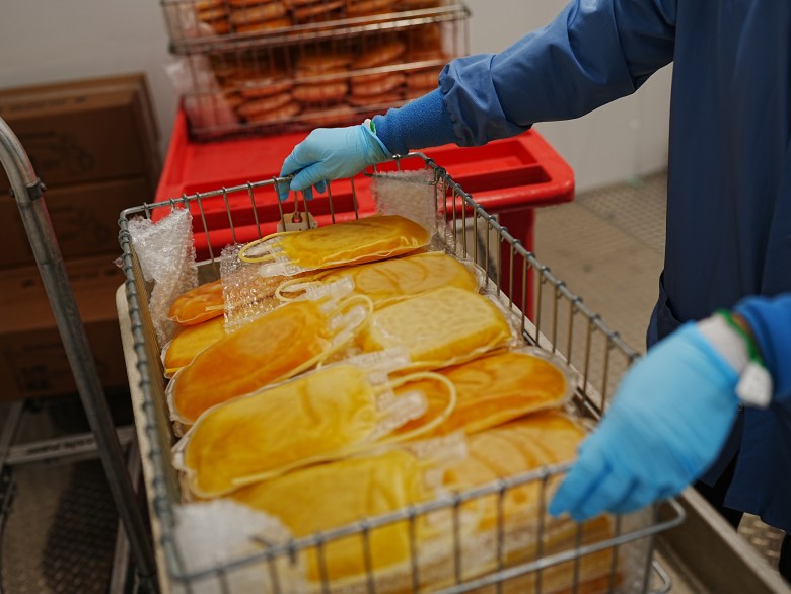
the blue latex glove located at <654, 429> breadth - 8.5 cm
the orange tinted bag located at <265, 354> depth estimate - 96.8 cm
